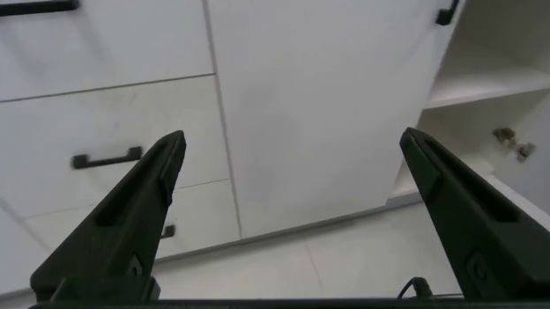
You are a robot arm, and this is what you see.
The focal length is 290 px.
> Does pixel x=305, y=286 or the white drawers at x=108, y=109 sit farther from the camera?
pixel x=305, y=286
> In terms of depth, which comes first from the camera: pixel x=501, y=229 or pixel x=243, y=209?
pixel x=501, y=229
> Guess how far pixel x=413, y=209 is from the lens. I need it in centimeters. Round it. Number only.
88
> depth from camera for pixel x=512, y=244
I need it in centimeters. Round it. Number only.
7
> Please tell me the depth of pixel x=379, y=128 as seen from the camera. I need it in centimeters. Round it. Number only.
58
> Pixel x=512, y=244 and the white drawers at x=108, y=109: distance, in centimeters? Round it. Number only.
47
